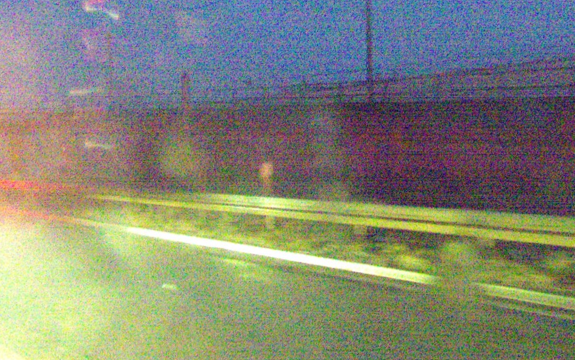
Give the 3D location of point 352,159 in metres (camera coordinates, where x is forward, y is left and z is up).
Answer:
(33.57, -3.88, 1.17)

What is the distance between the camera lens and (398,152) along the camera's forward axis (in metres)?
30.6

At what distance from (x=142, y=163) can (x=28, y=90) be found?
32.2 metres

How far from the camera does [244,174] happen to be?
141 ft

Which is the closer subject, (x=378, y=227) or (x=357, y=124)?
(x=378, y=227)

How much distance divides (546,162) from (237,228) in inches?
726

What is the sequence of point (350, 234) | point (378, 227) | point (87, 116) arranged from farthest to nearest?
point (87, 116), point (350, 234), point (378, 227)

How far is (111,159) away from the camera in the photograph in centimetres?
6179

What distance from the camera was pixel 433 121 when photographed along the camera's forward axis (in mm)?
19416

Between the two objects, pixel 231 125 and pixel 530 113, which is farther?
pixel 231 125

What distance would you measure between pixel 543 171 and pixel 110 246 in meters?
19.9

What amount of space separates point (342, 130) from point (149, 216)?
13618 millimetres

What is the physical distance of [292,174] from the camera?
126 ft

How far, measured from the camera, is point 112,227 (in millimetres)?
11842

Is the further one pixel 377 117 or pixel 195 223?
pixel 377 117

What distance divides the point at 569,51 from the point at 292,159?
780 inches

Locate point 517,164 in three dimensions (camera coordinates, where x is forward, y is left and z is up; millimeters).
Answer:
(25021, -10577, 669)

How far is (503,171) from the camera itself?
25630 millimetres

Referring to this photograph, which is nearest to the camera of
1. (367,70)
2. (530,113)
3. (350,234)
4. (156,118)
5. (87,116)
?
(350,234)

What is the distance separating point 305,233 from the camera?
885cm

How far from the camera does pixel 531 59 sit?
24002 mm

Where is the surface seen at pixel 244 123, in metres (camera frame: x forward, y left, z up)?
(27.90, 2.00, 2.65)

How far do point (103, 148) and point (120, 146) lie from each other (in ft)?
13.9
